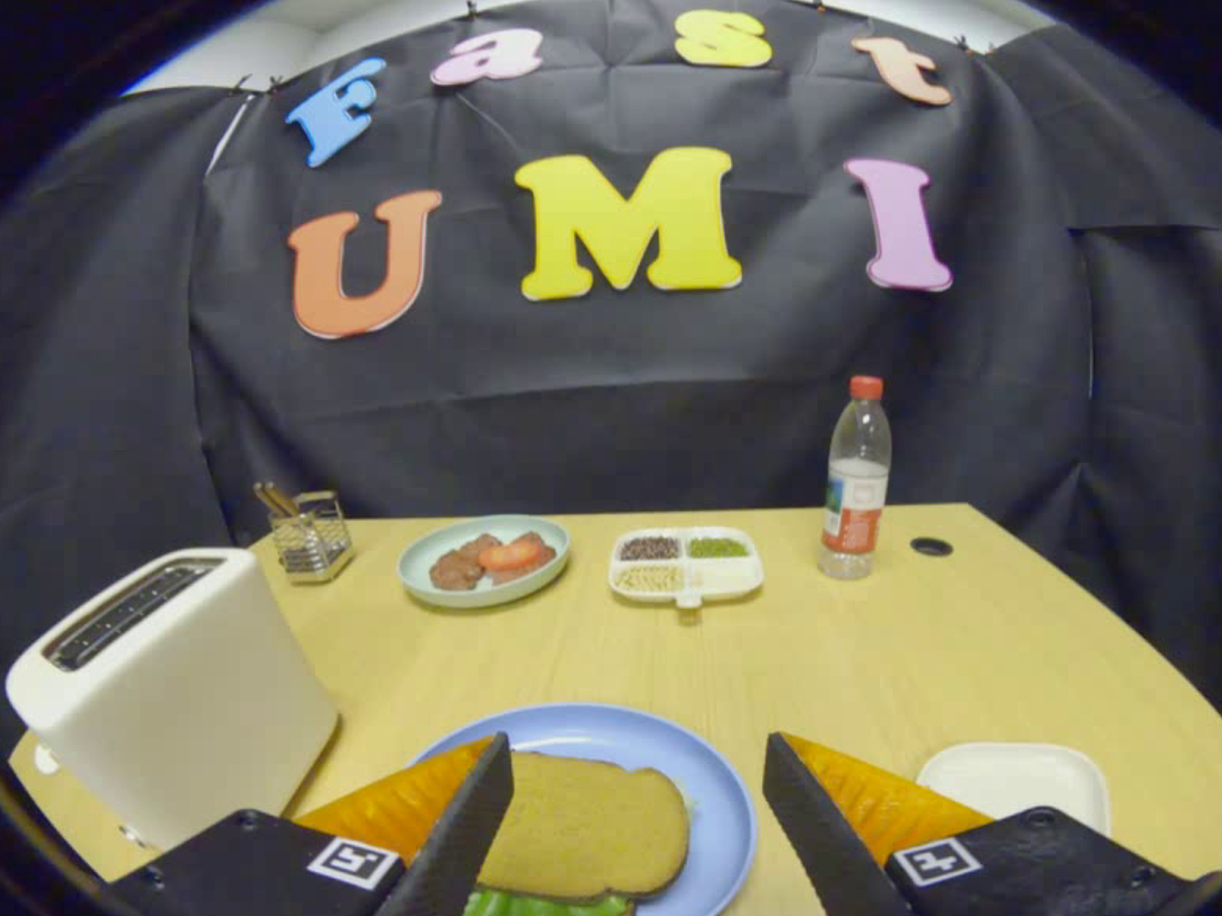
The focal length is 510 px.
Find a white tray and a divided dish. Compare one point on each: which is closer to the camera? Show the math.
White tray: at (1015, 780), depth ≈ 21.1 cm
Divided dish: at (687, 565), depth ≈ 53.0 cm
Compare the depths: 21.1 < 53.0
Closer to the camera: white tray
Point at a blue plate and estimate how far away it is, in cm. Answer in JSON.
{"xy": [722, 850], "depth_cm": 19.8}
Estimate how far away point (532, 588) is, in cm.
50.0
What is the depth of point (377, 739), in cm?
29.2
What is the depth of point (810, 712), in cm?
32.3
